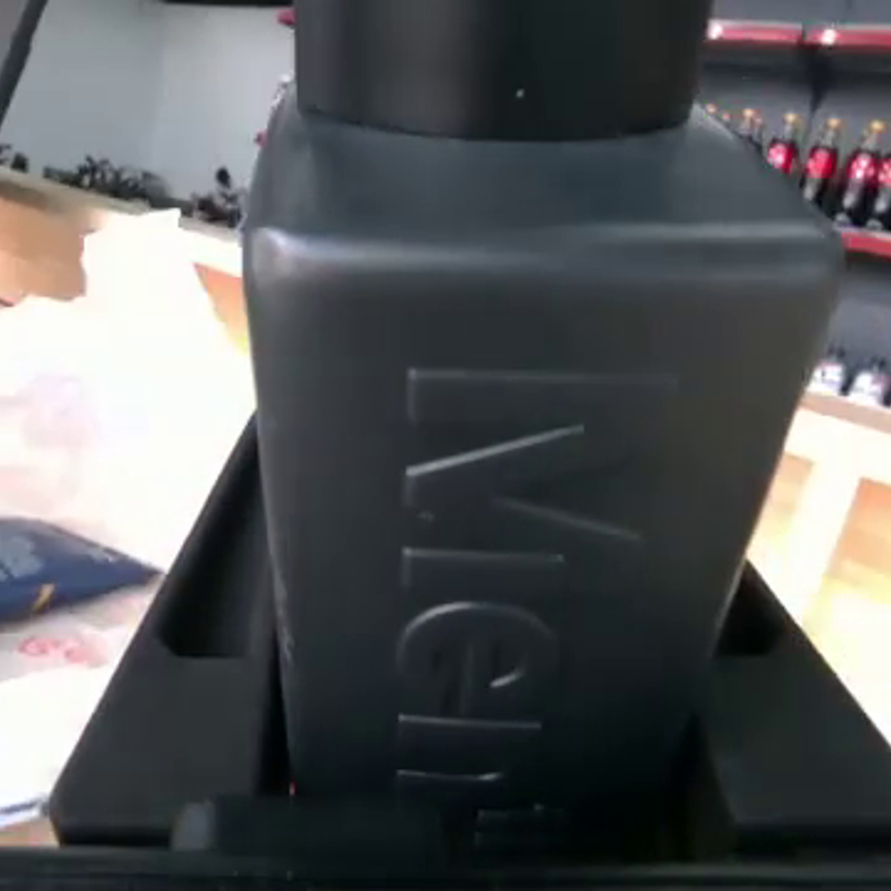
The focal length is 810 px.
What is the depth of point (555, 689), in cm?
7.1
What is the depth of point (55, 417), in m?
0.469
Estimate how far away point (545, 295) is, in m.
0.051
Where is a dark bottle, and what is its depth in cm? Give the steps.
Location: (481, 481)
Edge pixels: (261, 409), (793, 409)
Size in the image = 793 - 261 = 532 px
Real size ≈ 3.7 cm
Distance = focal length · real size / size in the image = 810 · 3.7 / 532 = 5.6 cm
